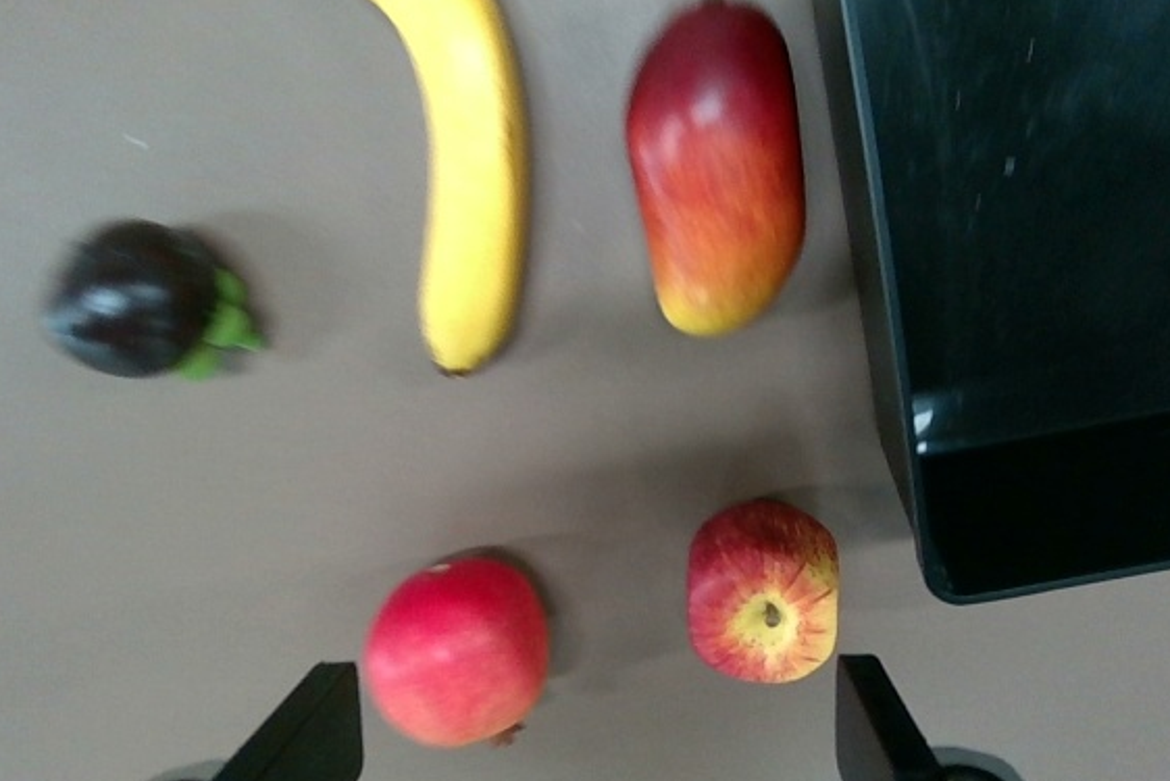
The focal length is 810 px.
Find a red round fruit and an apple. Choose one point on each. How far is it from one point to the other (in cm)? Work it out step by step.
Red round fruit: pixel (461, 634), depth: about 32.8 cm
Apple: pixel (760, 559), depth: about 31.4 cm
Offset across the image: about 12.5 cm
Depth offset = 32.8 - 31.4 = 1.4 cm
Total distance = sqrt(offset across the image^2 + depth offset^2) = sqrt(12.5^2 + 1.4^2) = 12.6 cm
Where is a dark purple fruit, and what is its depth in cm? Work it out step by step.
Pixel: (132, 305)
Edges: (103, 372), (164, 228)
Size in pixels = sqrt((164 - 103)^2 + (372 - 228)^2) = 156 px
Physical size: about 6.1 cm
Distance = focal length * physical size / size in pixels = 810 * 6.1 / 156 = 31.7 cm
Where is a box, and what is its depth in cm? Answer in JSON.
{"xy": [1071, 55], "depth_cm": 31.0}
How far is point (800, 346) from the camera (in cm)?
34.8
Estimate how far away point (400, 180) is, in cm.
33.4
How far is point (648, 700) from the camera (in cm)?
40.2
